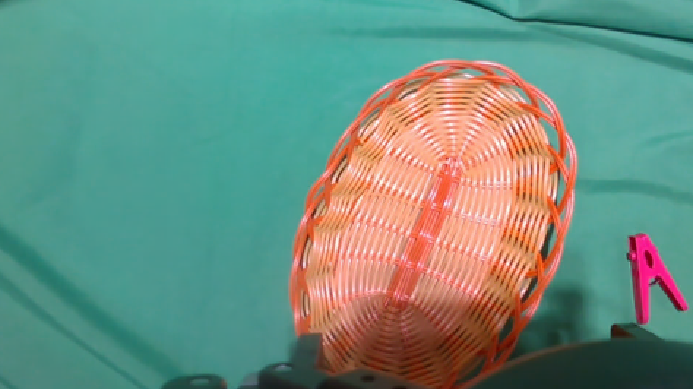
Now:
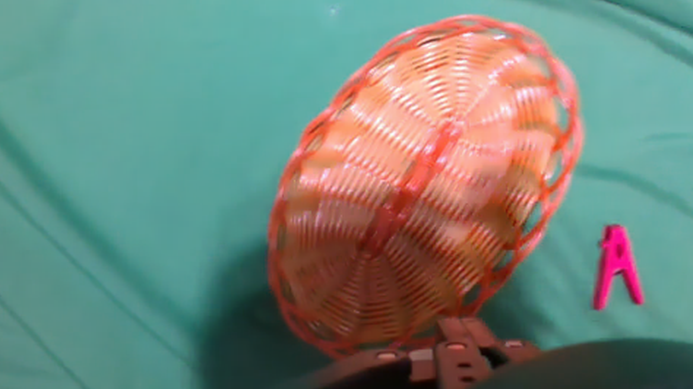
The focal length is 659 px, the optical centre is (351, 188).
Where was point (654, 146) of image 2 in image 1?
[655, 150]
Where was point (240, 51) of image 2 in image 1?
[240, 141]
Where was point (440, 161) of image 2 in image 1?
[448, 203]
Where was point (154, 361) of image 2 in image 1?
out of view
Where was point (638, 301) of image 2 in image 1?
[682, 308]
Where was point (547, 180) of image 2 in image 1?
[554, 201]
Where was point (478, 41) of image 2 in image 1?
[455, 84]
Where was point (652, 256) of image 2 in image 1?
[684, 259]
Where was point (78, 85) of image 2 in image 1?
[99, 201]
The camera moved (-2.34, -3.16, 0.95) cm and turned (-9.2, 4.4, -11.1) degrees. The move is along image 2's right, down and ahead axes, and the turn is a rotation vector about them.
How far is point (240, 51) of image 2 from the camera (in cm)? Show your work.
Same point in image 1: (240, 141)
Lens distortion: small
With the camera's turn undone = (240, 141) rotated by (9.2, -4.4, 11.1) degrees = (206, 5)
Disparity in y = 5 - 51 = -46 px
Pixels from centre = 5 - 188 = -183 px
Depth = (focal length * move down - pixels from centre * move ahead) / disparity = (659 * (-3.16) - (-183) * 0.95) / (-46) = (-2082.44 - (-173.85)) / (-46) = -1908.59 / (-46) = 41.5 cm
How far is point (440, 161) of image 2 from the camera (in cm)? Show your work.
Same point in image 1: (448, 203)
Lens distortion: small
With the camera's turn undone = (448, 203) rotated by (9.2, -4.4, 11.1) degrees = (403, 111)
Disparity in y = 111 - 161 = -50 px
Pixels from centre = 111 - 188 = -77 px
Depth = (focal length * move down - pixels from centre * move ahead) / disparity = (659 * (-3.16) - (-77) * 0.95) / (-50) = (-2082.44 - (-73.15)) / (-50) = -2009.29 / (-50) = 40.2 cm
